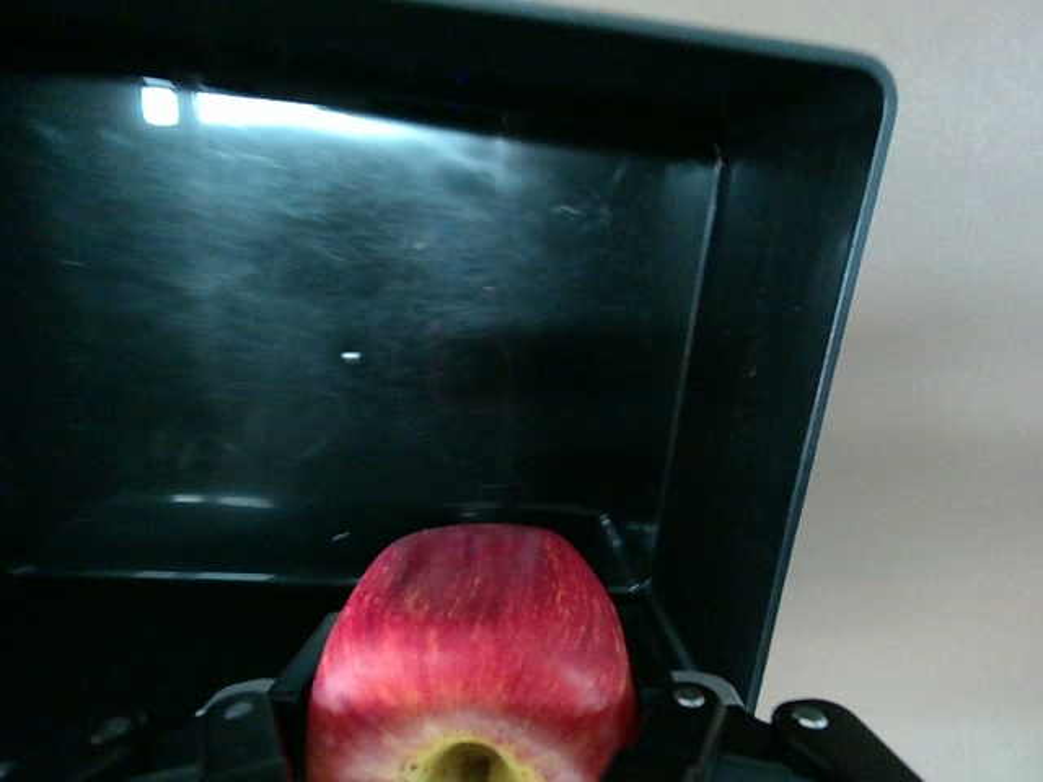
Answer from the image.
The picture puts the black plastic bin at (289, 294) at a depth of 26.5cm.
